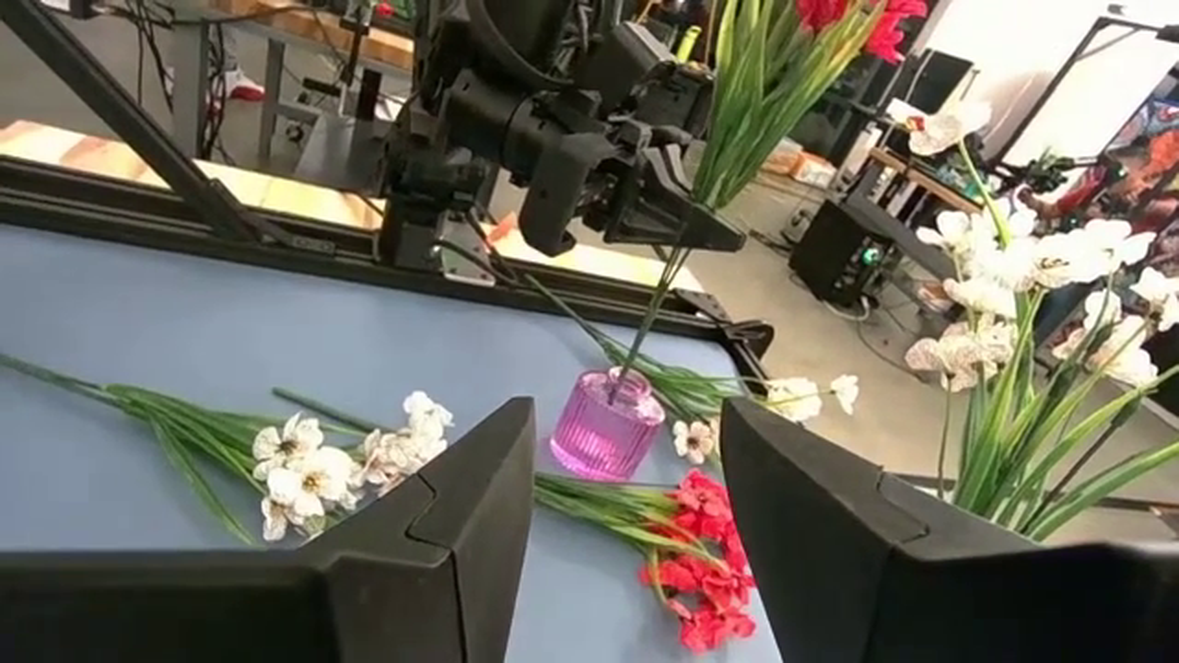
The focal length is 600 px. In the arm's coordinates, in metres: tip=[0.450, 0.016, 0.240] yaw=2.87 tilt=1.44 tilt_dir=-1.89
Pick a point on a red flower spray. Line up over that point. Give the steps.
Red flower spray: pixel (743, 115)
Spot straight below the gripper: below the image
Gap right in the image ≈ 0.059 m
Gap up in the image ≈ 0.234 m
Image right, in the arm's axes = (cos(yaw), sin(yaw)) = (cos(2.87), sin(2.87)) = (-0.963, 0.268)
Image up, in the arm's axes = (-sin(yaw), cos(yaw)) = (-0.268, -0.963)
Move = gap right × image right + gap up × image up = 0.059 × (-0.963, 0.268) + 0.234 × (-0.268, -0.963) = (-0.120, -0.210) m
Goal = tip + move = (0.450, 0.016) + (-0.120, -0.210) = (0.330, -0.194) m
Distance to move = √((-0.120)² + (-0.210)²) = 0.242 m
Lined up already (within 0.02 m)? 0.242 ≥ 0.02, so no
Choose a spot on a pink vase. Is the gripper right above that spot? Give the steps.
Pink vase: pixel (607, 422)
Spot straight below the gripper: below the image
Gap right in the image ≈ 0.067 m
Gap up in the image ≈ 0.249 m
Image right, in the arm's axes = (cos(yaw), sin(yaw)) = (cos(2.87), sin(2.87)) = (-0.963, 0.268)
Image up, in the arm's axes = (-sin(yaw), cos(yaw)) = (-0.268, -0.963)
Move = gap right × image right + gap up × image up = 0.067 × (-0.963, 0.268) + 0.249 × (-0.268, -0.963) = (-0.131, -0.222) m
Goal = tip + move = (0.450, 0.016) + (-0.131, -0.222) = (0.319, -0.206) m
Distance to move = √((-0.131)² + (-0.222)²) = 0.258 m
Lined up (within 0.02 m)? 0.258 ≥ 0.02, so no
